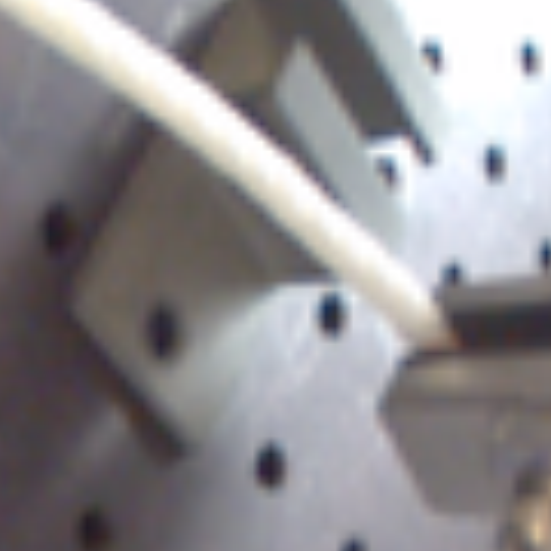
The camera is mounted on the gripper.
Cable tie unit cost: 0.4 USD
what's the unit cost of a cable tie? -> 0.4 USD
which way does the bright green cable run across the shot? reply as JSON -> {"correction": "the cable is off-white, not green", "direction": "from the upper left down toward the right"}
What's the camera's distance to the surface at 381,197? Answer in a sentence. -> The camera is 15.0 cm from the surface at 381,197.
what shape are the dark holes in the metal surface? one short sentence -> The holes look round.
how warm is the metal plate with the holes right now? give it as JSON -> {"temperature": null, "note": "can't tell from a photo"}
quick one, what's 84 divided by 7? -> It's 12
